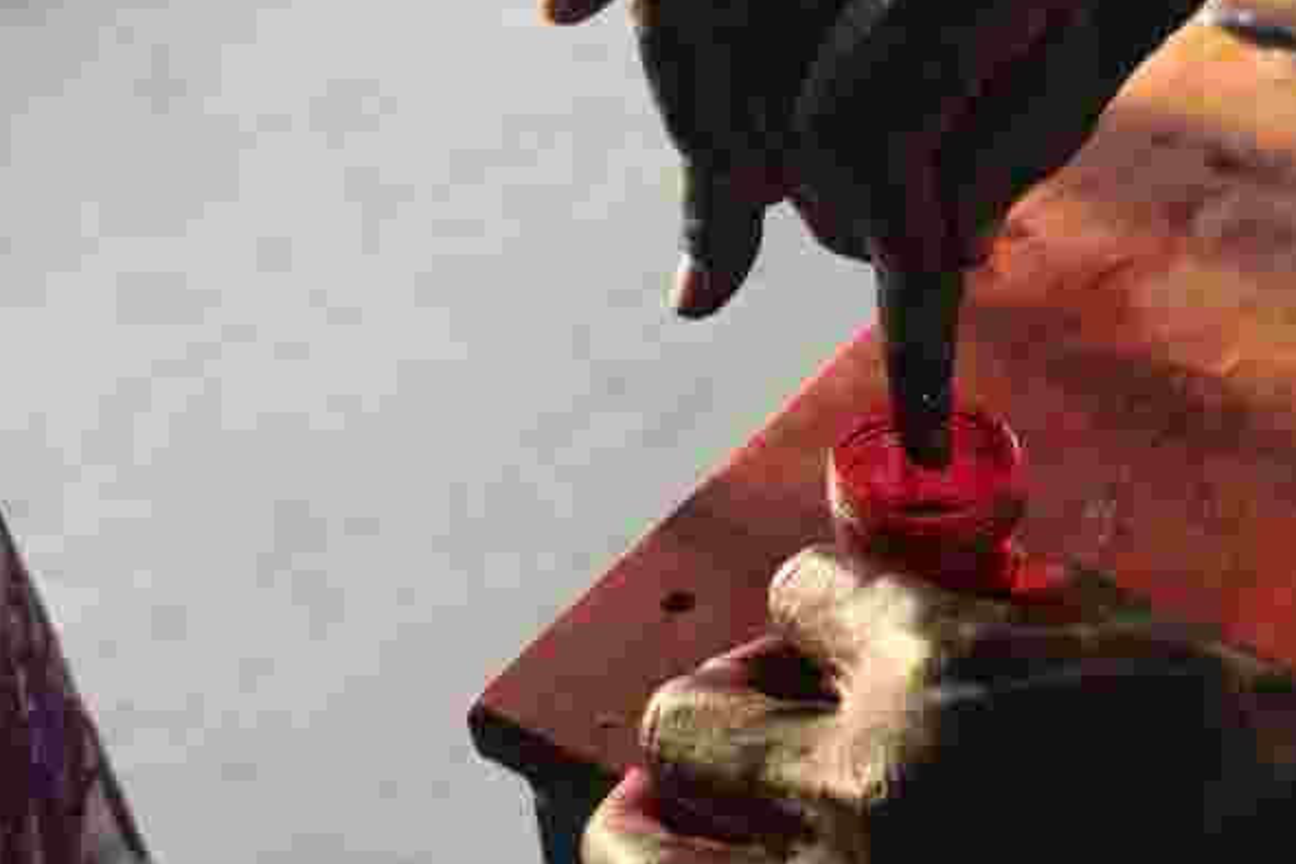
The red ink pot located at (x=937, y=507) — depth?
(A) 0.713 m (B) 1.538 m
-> A
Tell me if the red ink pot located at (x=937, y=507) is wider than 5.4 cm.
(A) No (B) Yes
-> A
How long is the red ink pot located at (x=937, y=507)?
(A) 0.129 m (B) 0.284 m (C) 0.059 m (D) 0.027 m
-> C
